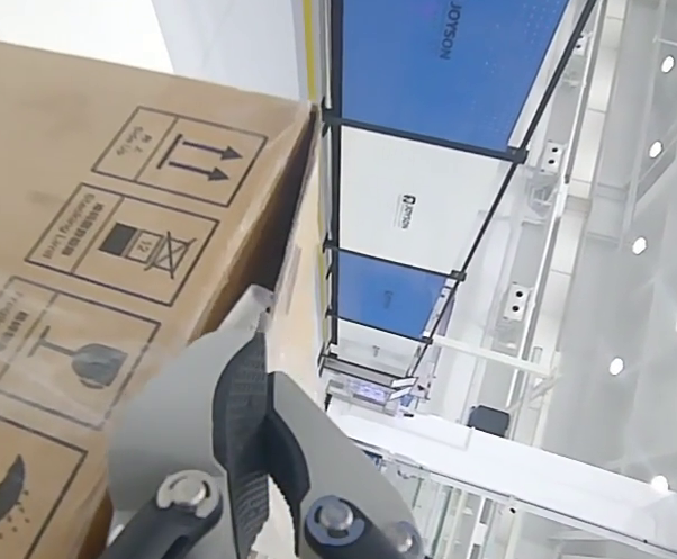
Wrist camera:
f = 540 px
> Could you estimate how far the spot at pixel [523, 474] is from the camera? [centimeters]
I'd estimate 770.4 cm.
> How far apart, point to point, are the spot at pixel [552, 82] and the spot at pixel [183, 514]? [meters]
roughly 3.000 m
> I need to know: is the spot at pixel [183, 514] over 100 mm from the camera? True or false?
false
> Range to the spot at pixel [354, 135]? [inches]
133.1 in, roughly.
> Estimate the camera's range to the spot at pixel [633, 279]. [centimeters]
Maybe 968.2 cm.
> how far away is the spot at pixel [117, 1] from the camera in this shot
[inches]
Around 12.9 in.
